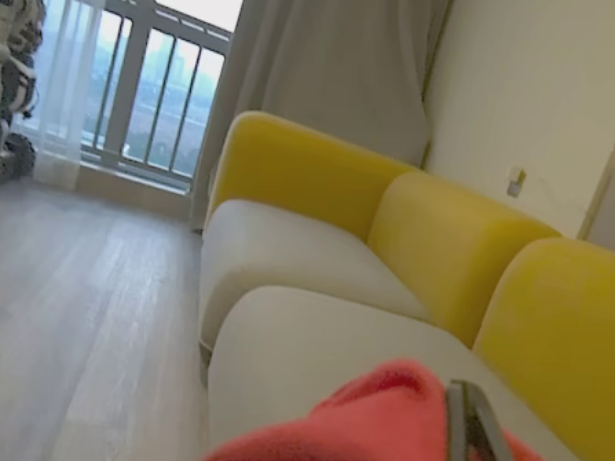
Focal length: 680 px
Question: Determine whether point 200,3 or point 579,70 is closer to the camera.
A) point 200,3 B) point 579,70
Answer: B) point 579,70

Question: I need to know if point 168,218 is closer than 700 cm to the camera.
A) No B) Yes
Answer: B) Yes

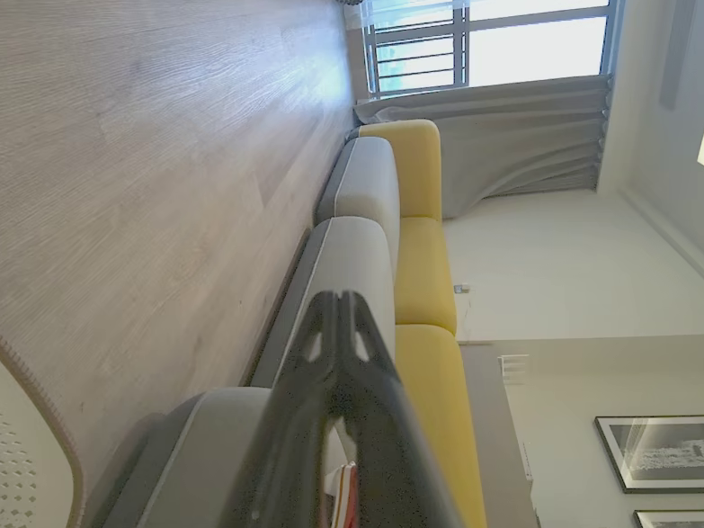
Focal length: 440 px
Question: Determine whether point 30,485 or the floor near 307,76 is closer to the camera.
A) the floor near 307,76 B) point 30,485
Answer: B) point 30,485

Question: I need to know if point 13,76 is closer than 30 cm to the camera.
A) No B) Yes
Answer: A) No

